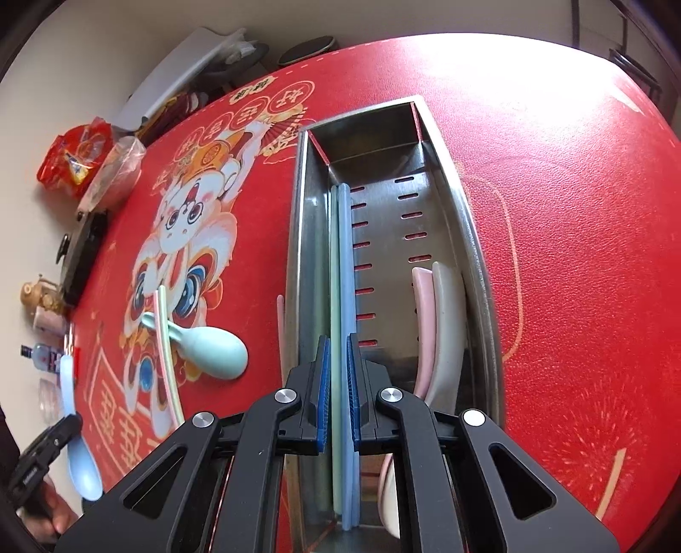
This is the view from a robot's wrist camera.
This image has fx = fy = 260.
I want to know how far the steel utensil tray located at (481, 272) is from the camera. (in mm) Leave out the unit. 100
Which object, the pink spoon located at (423, 323) or pixel (363, 414), has more distance to the camera? pink spoon located at (423, 323)
Could you tell me how far apart the white spoon located at (448, 323) and pixel (201, 117) really are in mm? Leave out the unit. 562
Is the white spoon located at (448, 323) nearer than 200 mm to the camera or not? Reply YES or NO. YES.
Work out how far pixel (221, 323) is from the camera's viewpoint. (in mm) Leave out the unit. 196
How do pixel (135, 238) and pixel (201, 117) compare, which is closer to the camera? pixel (135, 238)
which is deeper pixel (174, 284) or pixel (499, 306) pixel (174, 284)
What's the depth of pixel (537, 349) in this frame in mm? Leave out the unit. 110
